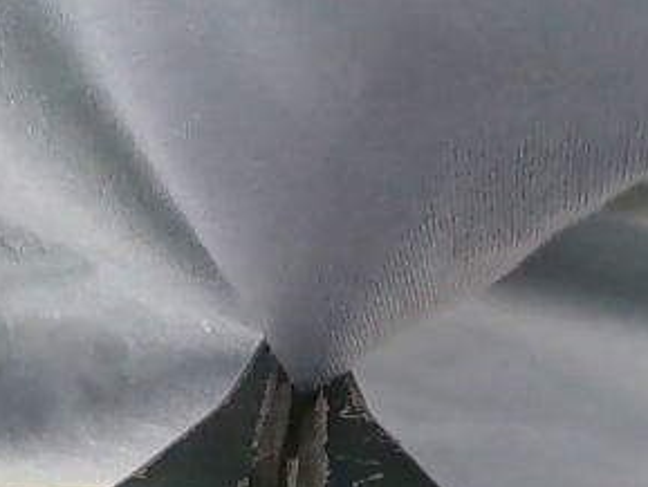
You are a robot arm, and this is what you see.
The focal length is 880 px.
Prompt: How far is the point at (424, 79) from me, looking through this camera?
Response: 0.140 metres

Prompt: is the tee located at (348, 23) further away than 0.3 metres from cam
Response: no

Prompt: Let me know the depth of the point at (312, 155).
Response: 0.146 metres

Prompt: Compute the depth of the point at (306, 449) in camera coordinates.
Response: 0.095 metres

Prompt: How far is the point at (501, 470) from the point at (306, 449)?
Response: 0.126 metres

